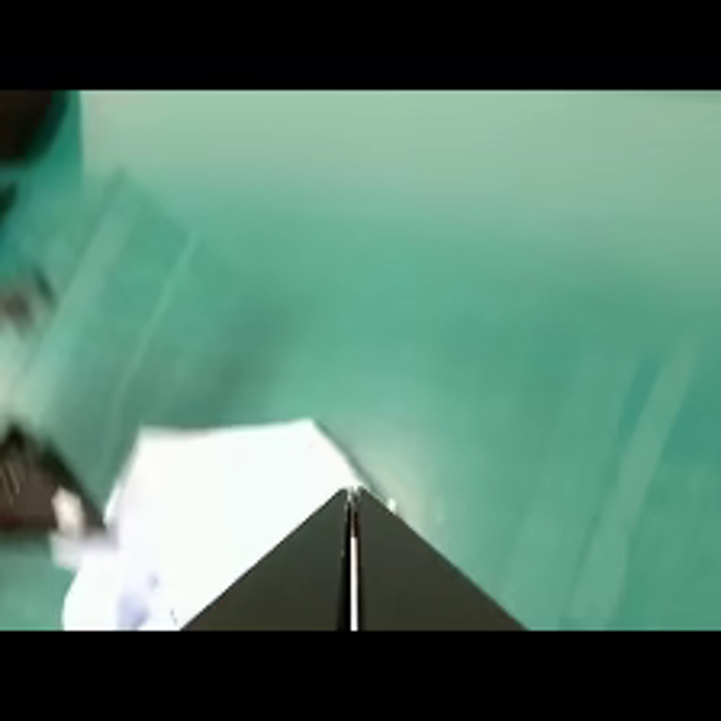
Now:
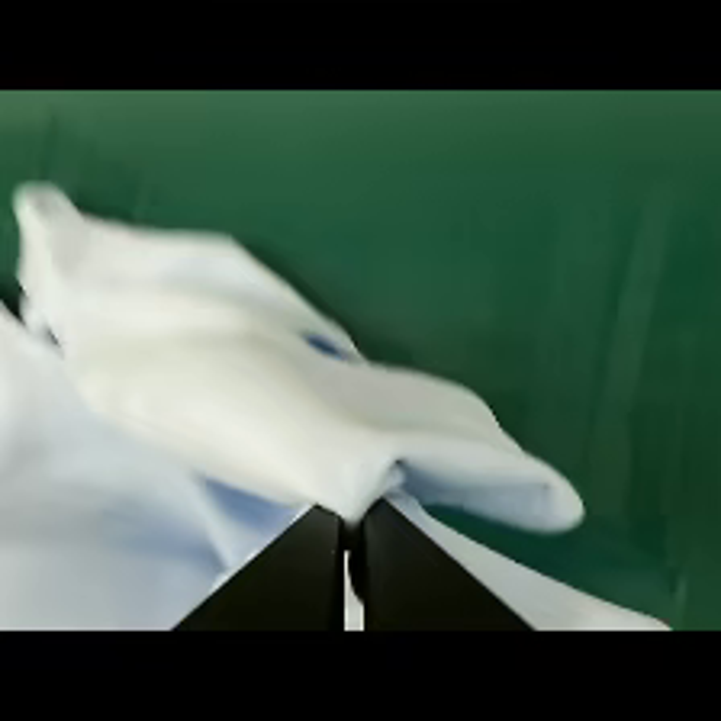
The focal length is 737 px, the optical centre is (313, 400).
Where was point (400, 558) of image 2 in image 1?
on the gripper
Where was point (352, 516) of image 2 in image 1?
moved
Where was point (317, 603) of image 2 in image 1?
on the gripper
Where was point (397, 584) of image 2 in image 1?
on the gripper
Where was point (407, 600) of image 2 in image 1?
on the gripper
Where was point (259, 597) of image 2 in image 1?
on the gripper
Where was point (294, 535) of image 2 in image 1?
on the gripper
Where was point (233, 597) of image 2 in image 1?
on the gripper
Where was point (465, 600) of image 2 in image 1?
on the gripper
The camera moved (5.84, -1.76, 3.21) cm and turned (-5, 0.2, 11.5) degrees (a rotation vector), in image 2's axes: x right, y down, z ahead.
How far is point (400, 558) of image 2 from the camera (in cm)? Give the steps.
Match in image 1: it moves with the camera, so can't triangulate
Depth ≈ 12.7 cm
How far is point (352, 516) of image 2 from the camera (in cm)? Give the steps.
Match in image 1: it moved, so can't triangulate
Depth ≈ 15.0 cm
